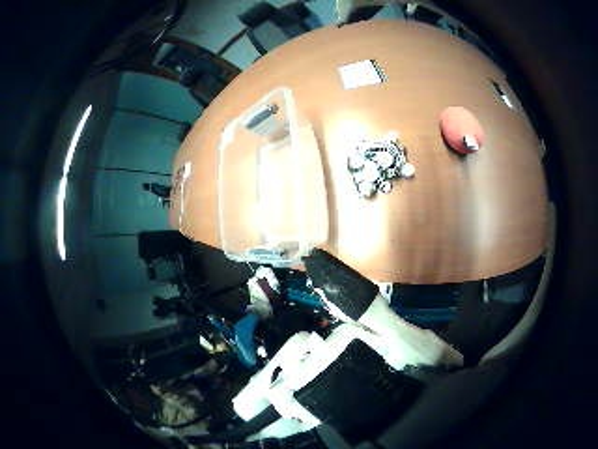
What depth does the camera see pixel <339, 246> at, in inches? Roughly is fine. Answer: approximately 16in
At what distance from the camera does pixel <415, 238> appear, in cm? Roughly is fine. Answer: approximately 28cm
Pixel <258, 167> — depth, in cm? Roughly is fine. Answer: approximately 54cm
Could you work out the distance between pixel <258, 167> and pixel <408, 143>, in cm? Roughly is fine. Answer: approximately 52cm
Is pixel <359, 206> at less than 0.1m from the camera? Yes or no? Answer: no
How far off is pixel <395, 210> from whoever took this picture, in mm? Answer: approximately 312mm
